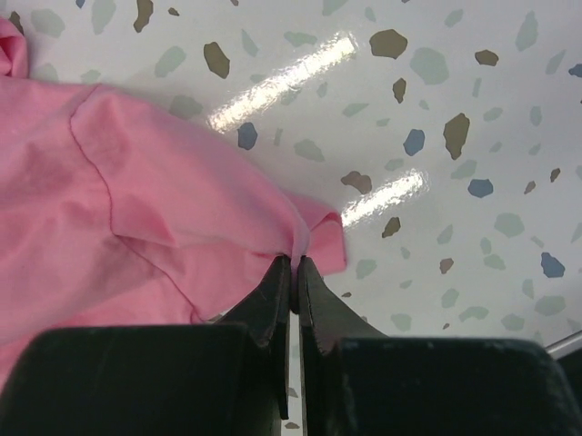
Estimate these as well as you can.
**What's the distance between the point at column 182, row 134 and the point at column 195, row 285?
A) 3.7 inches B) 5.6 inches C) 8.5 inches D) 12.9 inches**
A) 3.7 inches

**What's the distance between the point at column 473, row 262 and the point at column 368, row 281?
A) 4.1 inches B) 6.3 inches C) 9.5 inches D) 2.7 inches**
D) 2.7 inches

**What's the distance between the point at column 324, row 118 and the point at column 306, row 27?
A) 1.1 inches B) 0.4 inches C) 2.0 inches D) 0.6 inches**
C) 2.0 inches

